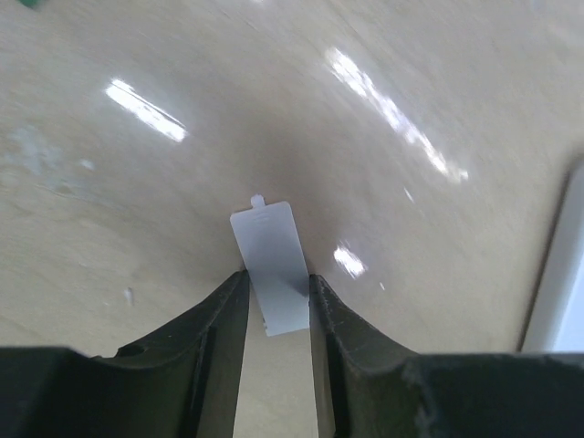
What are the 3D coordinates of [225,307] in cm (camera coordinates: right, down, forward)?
(-2.1, 2.5, 10.1)

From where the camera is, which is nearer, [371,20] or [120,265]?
[371,20]

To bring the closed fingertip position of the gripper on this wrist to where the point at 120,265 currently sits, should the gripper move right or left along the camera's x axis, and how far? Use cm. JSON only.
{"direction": "left", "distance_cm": 6.5}

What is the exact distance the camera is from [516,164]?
0.446ft

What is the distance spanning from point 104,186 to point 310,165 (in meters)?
0.077

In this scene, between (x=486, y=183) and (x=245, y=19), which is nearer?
(x=245, y=19)

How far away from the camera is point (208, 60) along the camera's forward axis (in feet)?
0.382

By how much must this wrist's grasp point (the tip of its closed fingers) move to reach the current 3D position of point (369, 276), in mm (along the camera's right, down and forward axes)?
(39, -1, 6)

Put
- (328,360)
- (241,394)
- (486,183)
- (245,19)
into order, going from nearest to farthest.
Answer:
(328,360), (245,19), (486,183), (241,394)

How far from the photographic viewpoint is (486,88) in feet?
0.407

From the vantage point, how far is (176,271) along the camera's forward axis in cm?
14.8

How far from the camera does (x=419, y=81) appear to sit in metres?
0.122

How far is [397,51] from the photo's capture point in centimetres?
11.8

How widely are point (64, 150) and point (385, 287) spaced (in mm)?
137

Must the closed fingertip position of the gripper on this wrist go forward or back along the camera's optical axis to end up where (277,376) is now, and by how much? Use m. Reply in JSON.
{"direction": "forward", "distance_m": 0.027}

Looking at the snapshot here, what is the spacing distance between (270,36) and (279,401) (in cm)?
16.7

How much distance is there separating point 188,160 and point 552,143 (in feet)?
0.448

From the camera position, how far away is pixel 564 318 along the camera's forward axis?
146 mm

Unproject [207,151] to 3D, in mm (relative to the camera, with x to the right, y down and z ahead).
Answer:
(-33, -25, 129)

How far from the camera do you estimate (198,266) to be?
14.8 cm

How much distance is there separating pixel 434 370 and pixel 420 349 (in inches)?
6.11

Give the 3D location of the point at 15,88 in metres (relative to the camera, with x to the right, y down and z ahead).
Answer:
(-0.094, -0.045, 0.117)

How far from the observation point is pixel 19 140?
12.4 cm

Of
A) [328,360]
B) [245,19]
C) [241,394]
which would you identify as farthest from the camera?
[241,394]

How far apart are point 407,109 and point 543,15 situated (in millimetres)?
51

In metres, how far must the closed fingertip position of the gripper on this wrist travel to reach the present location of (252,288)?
0.013

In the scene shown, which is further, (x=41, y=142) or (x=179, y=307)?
(x=179, y=307)
